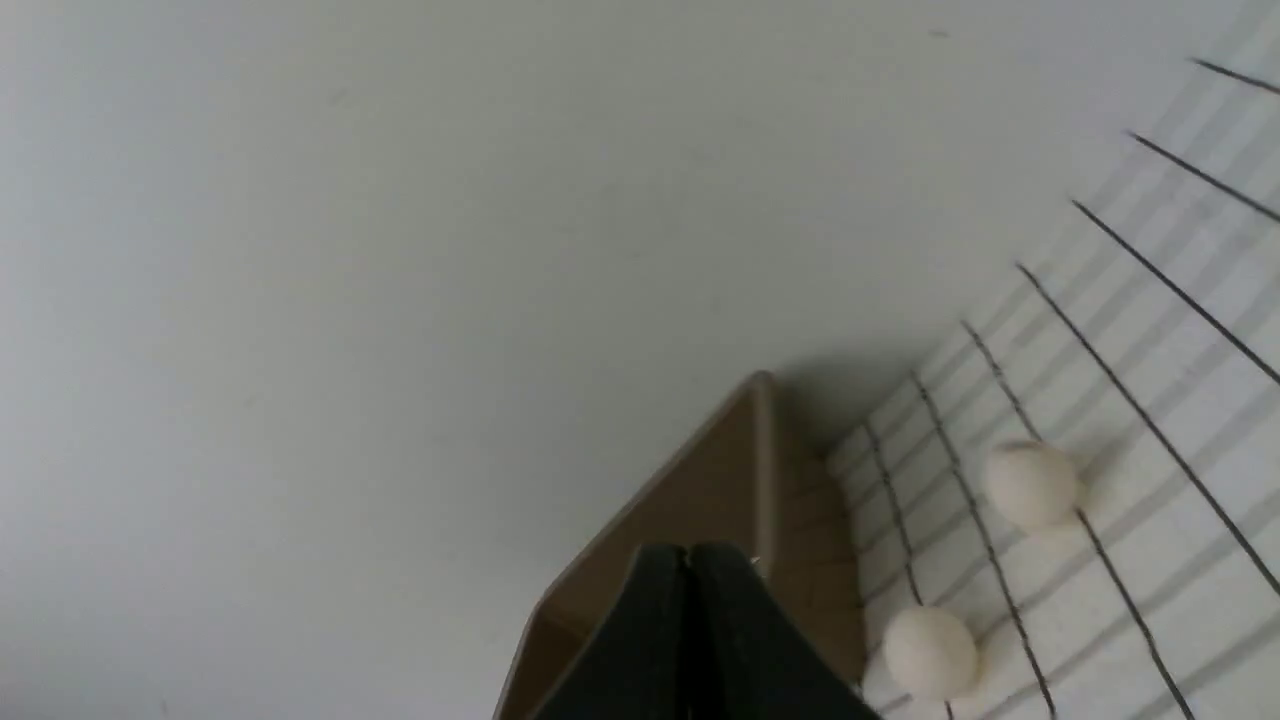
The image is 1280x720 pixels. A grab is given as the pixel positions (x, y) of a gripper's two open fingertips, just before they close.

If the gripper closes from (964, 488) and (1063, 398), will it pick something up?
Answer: No

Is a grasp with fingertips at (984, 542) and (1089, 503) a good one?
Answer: No

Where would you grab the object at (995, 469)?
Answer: [[977, 521], [1086, 434]]

